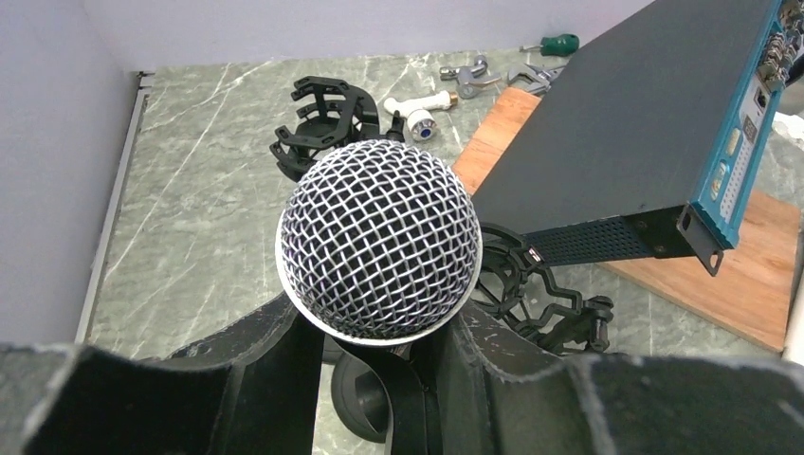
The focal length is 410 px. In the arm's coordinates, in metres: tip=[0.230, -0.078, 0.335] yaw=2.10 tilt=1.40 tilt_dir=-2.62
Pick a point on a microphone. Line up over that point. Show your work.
Microphone: at (380, 241)
Going straight down, the gripper lands at: (384, 278)
Gap right in the picture ≈ -0.001 m
Gap up in the picture ≈ -0.014 m (measured in the arm's xy plane; from this camera angle, the point appears above the landing spot)
Picture right, in the arm's axes = (cos(yaw), sin(yaw)) = (cos(2.10), sin(2.10)) = (-0.505, 0.863)
Picture up, in the arm's axes = (-sin(yaw), cos(yaw)) = (-0.863, -0.505)
Move = gap right × picture right + gap up × picture up = -0.001 × (-0.505, 0.863) + (-0.014) × (-0.863, -0.505) = (0.013, 0.006) m
Goal = tip + move = (0.230, -0.078) + (0.013, 0.006) = (0.243, -0.072) m
Distance to move = √(0.013² + 0.006²) = 0.014 m
Lined up before the move (within 0.02 m)? 0.014 < 0.02, so yes
